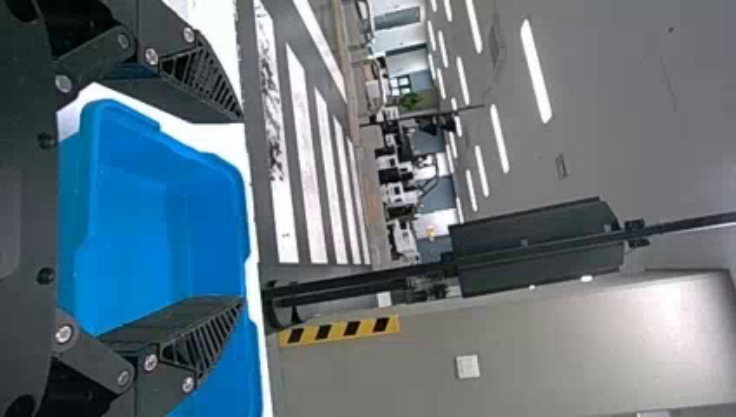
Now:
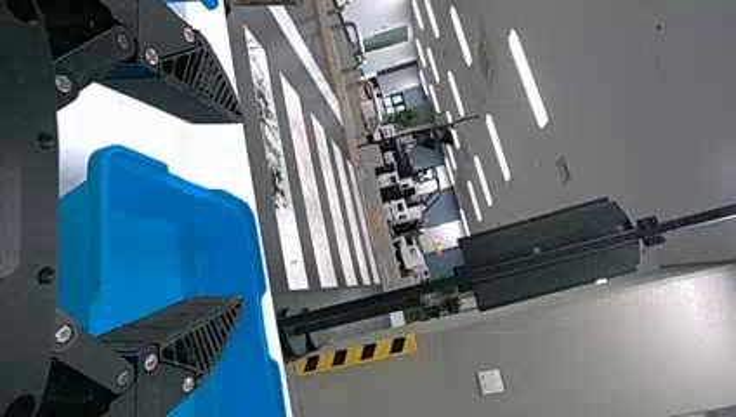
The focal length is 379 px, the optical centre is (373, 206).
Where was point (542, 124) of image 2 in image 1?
[545, 119]
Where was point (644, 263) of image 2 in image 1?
[628, 264]
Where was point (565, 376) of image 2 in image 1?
[540, 366]
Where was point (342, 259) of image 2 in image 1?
[335, 237]
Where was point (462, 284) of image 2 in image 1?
[448, 269]
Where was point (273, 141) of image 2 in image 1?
[274, 113]
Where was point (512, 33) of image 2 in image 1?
[525, 24]
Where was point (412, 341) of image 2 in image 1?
[395, 321]
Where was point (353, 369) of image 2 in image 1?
[335, 344]
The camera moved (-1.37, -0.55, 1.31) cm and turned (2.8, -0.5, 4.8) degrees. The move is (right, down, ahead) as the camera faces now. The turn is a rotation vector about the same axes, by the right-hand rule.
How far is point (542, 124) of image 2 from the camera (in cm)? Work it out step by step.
In image 1: (545, 119)
Lens distortion: small
Without the rotation = (545, 119) rotated by (-2.8, 0.5, -4.8) degrees = (540, 124)
Shift in x = 540 - 542 = -2 px, too small to triangulate
Depth ≈ 447.2 cm
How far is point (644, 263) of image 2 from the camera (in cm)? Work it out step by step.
In image 1: (628, 264)
Lens distortion: small
Without the rotation = (628, 264) rotated by (-2.8, 0.5, -4.8) degrees = (640, 261)
Shift in x = 640 - 644 = -4 px, too small to triangulate
Depth ≈ 305.6 cm
